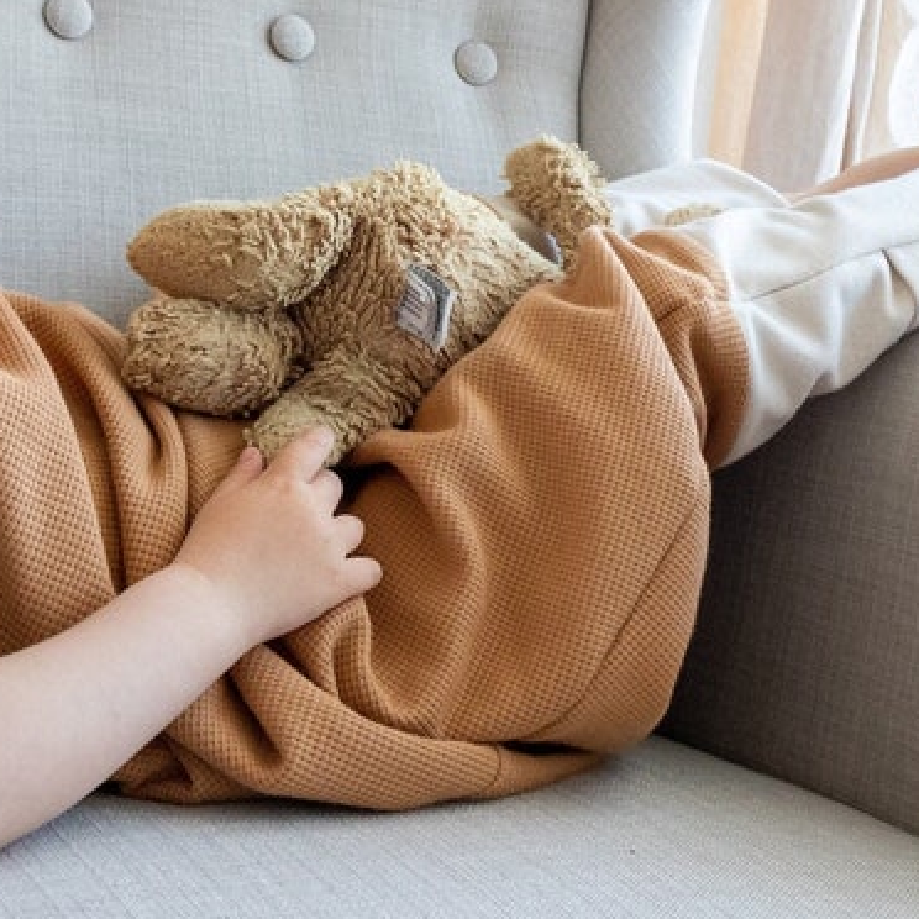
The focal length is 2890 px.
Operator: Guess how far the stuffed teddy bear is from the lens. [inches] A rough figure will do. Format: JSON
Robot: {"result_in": 49}
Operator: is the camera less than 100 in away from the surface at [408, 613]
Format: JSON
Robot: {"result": true}
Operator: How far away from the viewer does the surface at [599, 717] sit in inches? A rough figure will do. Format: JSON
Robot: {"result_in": 47}
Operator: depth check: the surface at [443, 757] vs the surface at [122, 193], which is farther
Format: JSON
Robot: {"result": "surface at [122, 193]"}
